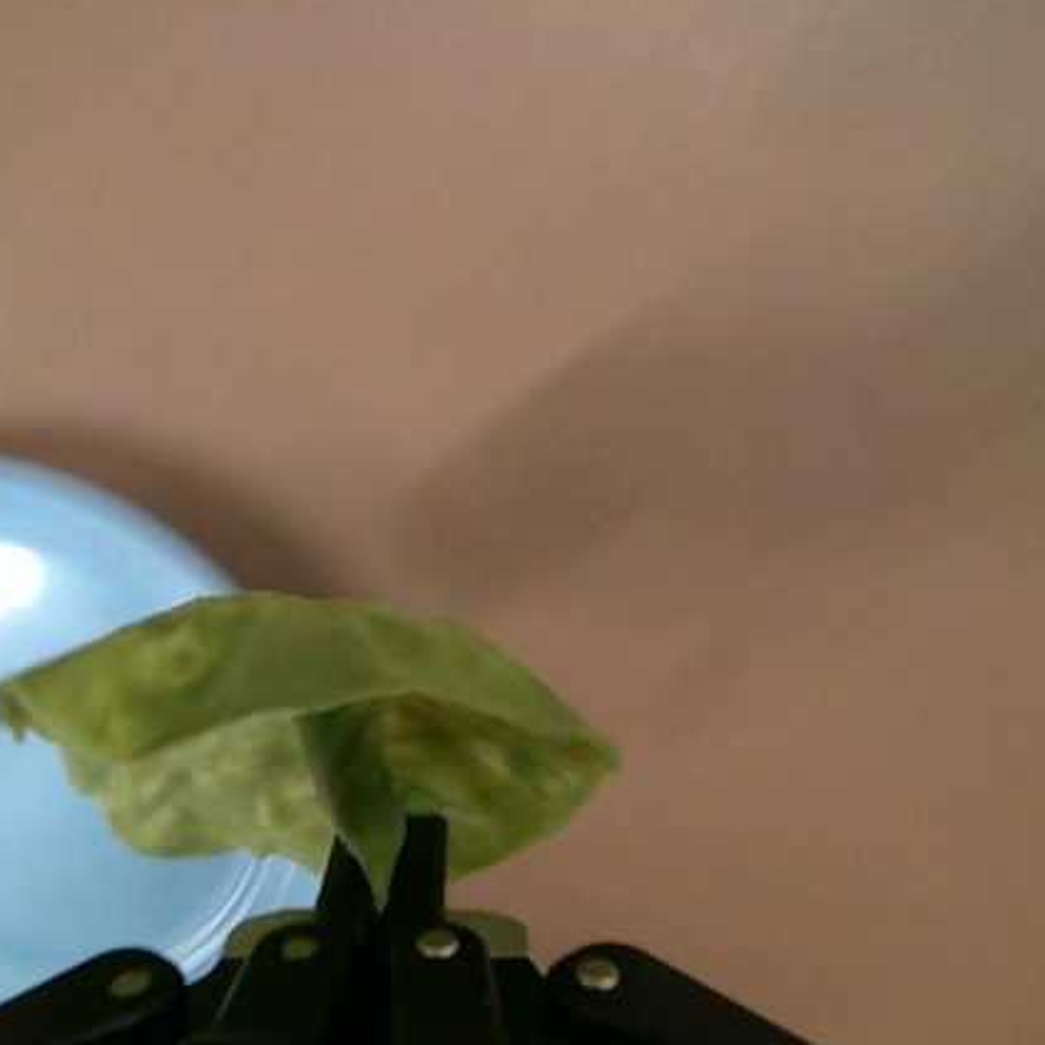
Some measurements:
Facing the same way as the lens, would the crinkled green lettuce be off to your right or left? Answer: left
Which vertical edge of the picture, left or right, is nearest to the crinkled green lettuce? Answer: left
